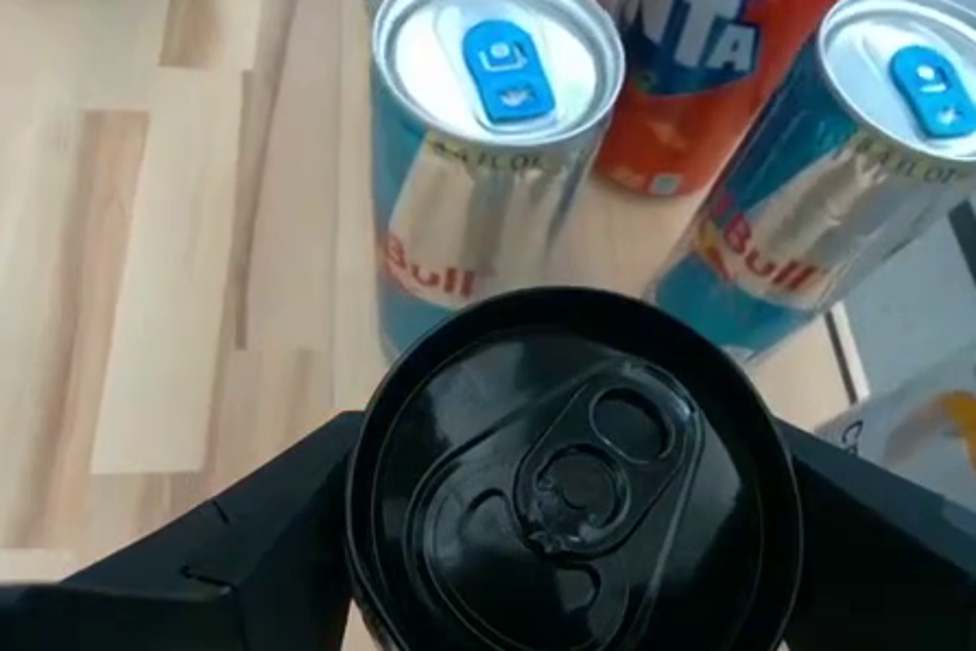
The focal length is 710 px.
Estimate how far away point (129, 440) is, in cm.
27.5
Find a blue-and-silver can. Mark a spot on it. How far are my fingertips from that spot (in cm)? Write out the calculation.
Where the fingertips would meet: at (562, 435), depth: about 10.9 cm
Blue-and-silver can: at (900, 116), depth: about 15.6 cm
Ahead = object depth - fingertip depth = 15.6 - 10.9 = 4.7 cm
Right of the fingertips: about 8.0 cm
Down from the fingertips: about -6.2 cm
Distance = sqrt(ahead^2 + right^2 + down^2) = sqrt(4.7^2 + 8.0^2 + (-6.2)^2) = 11.2 cm
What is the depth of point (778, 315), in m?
0.22
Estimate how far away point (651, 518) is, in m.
0.09
